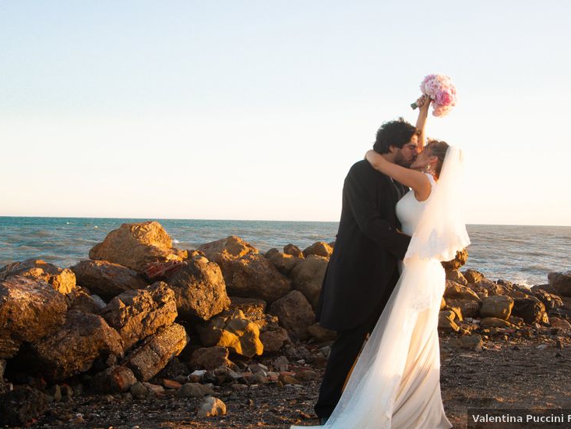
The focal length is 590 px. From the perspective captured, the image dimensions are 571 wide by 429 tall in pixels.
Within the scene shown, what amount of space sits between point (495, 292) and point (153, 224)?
7.54 m

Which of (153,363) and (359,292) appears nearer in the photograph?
(359,292)

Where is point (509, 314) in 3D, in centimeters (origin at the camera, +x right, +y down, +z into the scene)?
(388, 173, 1035)

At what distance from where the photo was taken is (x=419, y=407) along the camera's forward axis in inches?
170

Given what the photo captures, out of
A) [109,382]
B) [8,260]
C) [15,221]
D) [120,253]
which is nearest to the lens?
[109,382]

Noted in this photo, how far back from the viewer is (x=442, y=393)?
554 cm

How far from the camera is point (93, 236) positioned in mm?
34962

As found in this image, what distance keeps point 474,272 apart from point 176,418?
10.2 m

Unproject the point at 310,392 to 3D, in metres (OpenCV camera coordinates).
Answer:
(0.25, 1.81, 6.03)

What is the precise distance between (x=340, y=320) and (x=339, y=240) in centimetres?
60

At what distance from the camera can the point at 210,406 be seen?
200 inches

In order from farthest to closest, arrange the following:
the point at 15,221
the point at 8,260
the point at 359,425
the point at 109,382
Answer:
1. the point at 15,221
2. the point at 8,260
3. the point at 109,382
4. the point at 359,425

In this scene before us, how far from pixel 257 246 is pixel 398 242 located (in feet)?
86.7

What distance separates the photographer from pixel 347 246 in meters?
4.45

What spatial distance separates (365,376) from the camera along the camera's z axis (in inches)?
166

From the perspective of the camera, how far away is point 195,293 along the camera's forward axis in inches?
294

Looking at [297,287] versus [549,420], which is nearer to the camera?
[549,420]

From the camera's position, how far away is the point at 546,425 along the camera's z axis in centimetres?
448

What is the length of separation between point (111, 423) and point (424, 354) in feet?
8.70

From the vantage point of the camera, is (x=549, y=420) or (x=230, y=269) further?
(x=230, y=269)

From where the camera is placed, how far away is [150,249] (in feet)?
27.6

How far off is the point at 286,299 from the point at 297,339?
655 millimetres

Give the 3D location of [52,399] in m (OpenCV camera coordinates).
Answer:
(-2.22, 1.77, 5.62)
